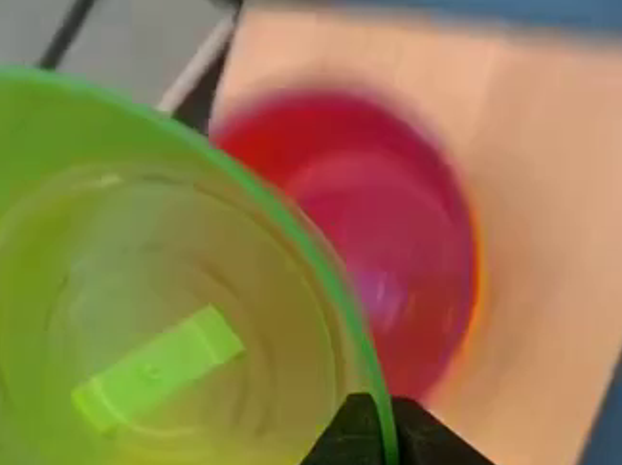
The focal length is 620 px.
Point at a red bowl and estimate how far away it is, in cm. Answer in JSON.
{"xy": [372, 234], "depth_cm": 23.0}
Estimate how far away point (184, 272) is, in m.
0.139
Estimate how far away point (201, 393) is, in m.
0.146
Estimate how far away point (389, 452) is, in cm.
8.3
